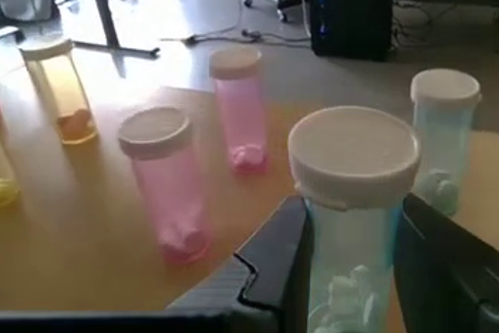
- Give me the width of the pink white-capped bottle at (235, 64), please. (Unit: cm) Just the number.
= 2.1
- Where along the depth axis is the white cap at (351, 143), counting from the camera, in cm? Just the number.
= 9.8
- Give me the longest visible dimension of the pink white-capped bottle at (235, 64). (Unit: cm) Just the number.
= 6.3
- How wide is the white cap at (351, 143), so I know how far to open the claw, in cm? Just the number.
= 2.6
